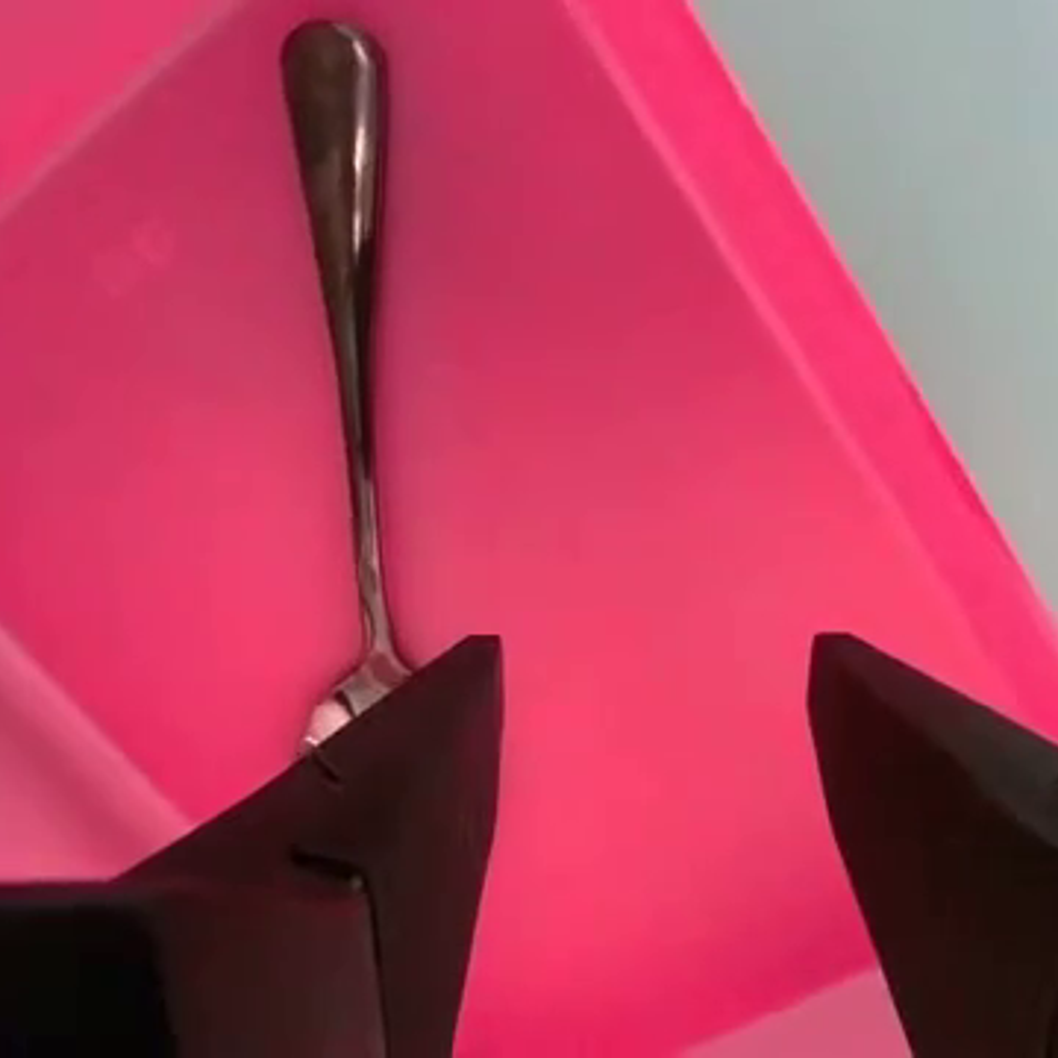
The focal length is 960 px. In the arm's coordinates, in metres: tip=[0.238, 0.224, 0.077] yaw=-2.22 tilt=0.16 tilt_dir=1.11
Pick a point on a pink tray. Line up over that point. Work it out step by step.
Pink tray: at (624, 354)
Going straight down, the gripper lands at: (712, 483)
Offset right in the image ≈ -0.017 m
Offset up in the image ≈ 0.024 m
Image right, in the arm's axes = (cos(yaw), sin(yaw)) = (cos(-2.22), sin(-2.22)) = (-0.605, -0.797)
Image up, in the arm's axes = (-sin(yaw), cos(yaw)) = (0.797, -0.605)
Move = offset right × image right + offset up × image up = -0.017 × (-0.605, -0.797) + 0.024 × (0.797, -0.605) = (0.029, -0.001) m
Goal = tip + move = (0.238, 0.224) + (0.029, -0.001) = (0.267, 0.223) m
Distance to move = √(0.029² + (-0.001)²) = 0.029 m
Lined up already (within 0.02 m)? 0.029 ≥ 0.02, so no
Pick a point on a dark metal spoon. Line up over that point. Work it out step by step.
Dark metal spoon: at (351, 327)
Going straight down, the gripper lands at: (712, 483)
Offset right in the image ≈ -0.064 m
Offset up in the image ≈ 0.028 m
Image right, in the arm's axes = (cos(yaw), sin(yaw)) = (cos(-2.22), sin(-2.22)) = (-0.605, -0.797)
Image up, in the arm's axes = (-sin(yaw), cos(yaw)) = (0.797, -0.605)
Move = offset right × image right + offset up × image up = -0.064 × (-0.605, -0.797) + 0.028 × (0.797, -0.605) = (0.061, 0.034) m
Goal = tip + move = (0.238, 0.224) + (0.061, 0.034) = (0.299, 0.258) m
Distance to move = √(0.061² + 0.034²) = 0.070 m
Lined up already (within 0.02 m)? 0.070 ≥ 0.02, so no
